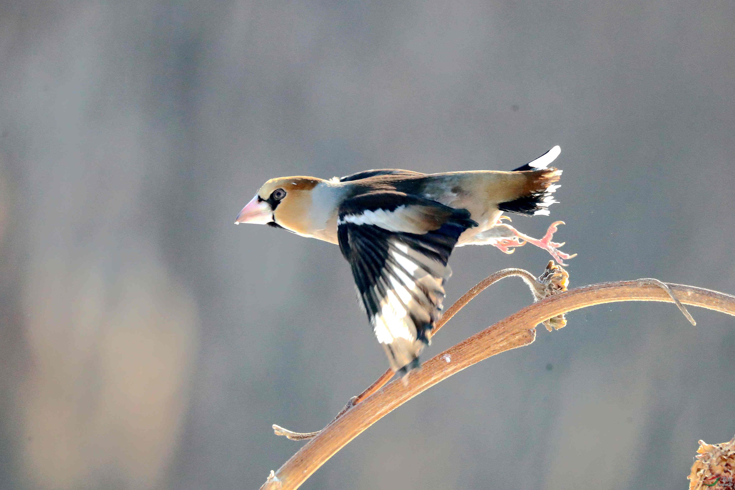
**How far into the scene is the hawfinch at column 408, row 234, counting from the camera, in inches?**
14.5 inches

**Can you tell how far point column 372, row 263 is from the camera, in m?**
0.361 metres

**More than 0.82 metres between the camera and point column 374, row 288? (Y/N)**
N

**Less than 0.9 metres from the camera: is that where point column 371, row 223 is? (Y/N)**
Y

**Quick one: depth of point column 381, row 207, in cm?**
38.4 centimetres

